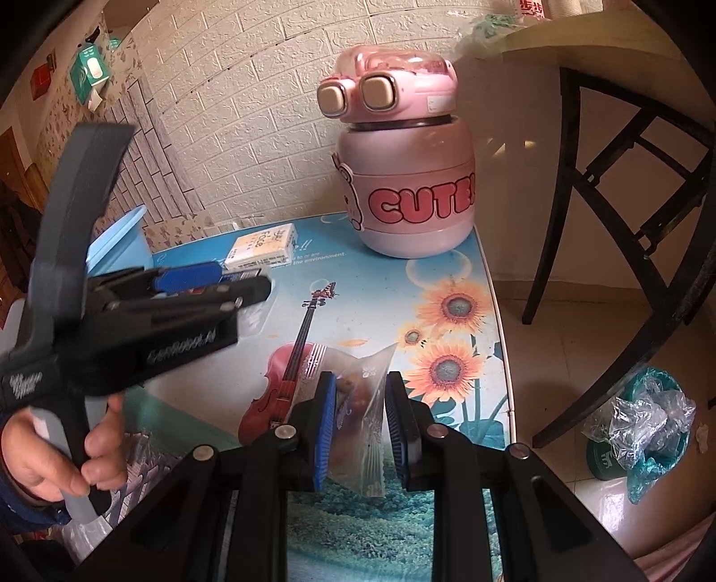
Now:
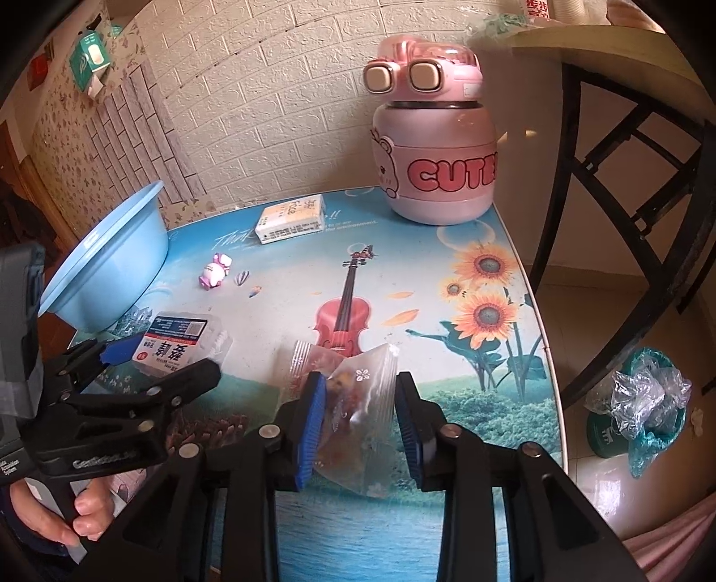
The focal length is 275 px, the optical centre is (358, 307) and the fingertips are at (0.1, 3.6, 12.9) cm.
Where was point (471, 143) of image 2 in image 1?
[440, 166]
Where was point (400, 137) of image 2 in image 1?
[359, 164]
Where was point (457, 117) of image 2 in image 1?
[425, 136]
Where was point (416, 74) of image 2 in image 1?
[368, 91]
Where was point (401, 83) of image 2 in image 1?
[356, 102]
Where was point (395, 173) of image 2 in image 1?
[357, 204]
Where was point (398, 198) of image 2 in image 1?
[363, 230]
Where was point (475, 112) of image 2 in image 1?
[447, 128]
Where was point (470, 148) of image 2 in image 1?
[439, 172]
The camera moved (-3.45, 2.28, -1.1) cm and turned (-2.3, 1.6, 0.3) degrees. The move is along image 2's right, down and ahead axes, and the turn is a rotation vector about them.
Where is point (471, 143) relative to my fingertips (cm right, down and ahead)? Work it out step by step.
Same point in image 1: (440, 166)
Lens distortion: too large to triangulate
Depth ≈ 15.6 cm
Right of the camera ≈ 7.9 cm
Down from the camera ≈ -11.5 cm
From the fingertips = (right, down, depth) - fingertips = (7.9, -11.5, 15.6) - (0.1, 3.6, 12.9) = (7.8, -15.1, 2.7) cm
Between the fingers? no
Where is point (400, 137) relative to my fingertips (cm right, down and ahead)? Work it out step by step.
Same point in image 1: (359, 164)
Lens distortion: too large to triangulate
Depth ≈ 16.7 cm
Right of the camera ≈ 3.0 cm
Down from the camera ≈ -12.2 cm
From the fingertips = (right, down, depth) - fingertips = (3.0, -12.2, 16.7) - (0.1, 3.6, 12.9) = (2.9, -15.8, 3.8) cm
Between the fingers? no
